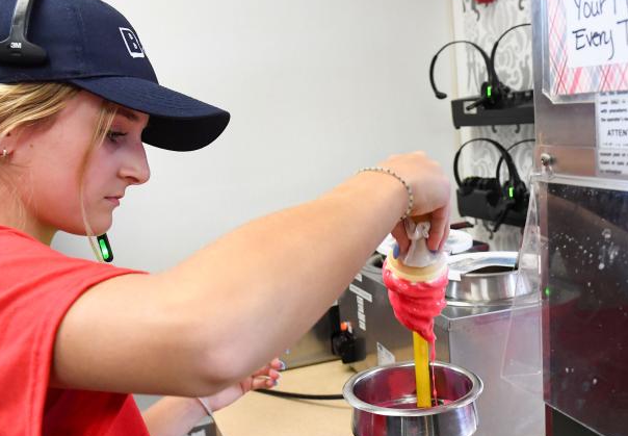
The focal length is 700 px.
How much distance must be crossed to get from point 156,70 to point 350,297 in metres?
0.70

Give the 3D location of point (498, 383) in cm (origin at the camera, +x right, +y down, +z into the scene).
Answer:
(29, 26, 108)

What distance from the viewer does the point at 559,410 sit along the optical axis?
0.62m

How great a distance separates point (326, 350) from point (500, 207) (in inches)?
21.0

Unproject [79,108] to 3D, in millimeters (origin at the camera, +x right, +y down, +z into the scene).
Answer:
(-233, -109, 710)

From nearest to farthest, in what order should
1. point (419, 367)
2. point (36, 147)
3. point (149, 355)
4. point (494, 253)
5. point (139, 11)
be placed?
point (149, 355) < point (36, 147) < point (419, 367) < point (494, 253) < point (139, 11)

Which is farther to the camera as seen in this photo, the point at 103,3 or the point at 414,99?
the point at 414,99

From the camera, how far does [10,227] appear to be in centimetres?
71

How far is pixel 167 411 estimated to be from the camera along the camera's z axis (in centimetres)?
109

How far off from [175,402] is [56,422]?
0.49 m

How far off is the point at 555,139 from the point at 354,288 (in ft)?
2.91

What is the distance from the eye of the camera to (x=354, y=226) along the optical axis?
24.5 inches

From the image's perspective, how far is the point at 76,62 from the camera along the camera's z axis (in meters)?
0.70

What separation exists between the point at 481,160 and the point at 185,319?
4.63 ft

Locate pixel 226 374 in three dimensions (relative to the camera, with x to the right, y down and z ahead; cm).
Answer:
(-7, 12, 54)

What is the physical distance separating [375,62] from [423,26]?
0.17 meters

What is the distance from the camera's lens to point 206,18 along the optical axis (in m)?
1.69

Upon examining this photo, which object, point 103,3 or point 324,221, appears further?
point 103,3

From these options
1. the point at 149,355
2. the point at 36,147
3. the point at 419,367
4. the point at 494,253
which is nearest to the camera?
the point at 149,355

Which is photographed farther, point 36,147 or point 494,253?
point 494,253

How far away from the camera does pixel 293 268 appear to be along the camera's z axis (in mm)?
567

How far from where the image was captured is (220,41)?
1.71 metres

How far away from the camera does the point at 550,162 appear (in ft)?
2.05
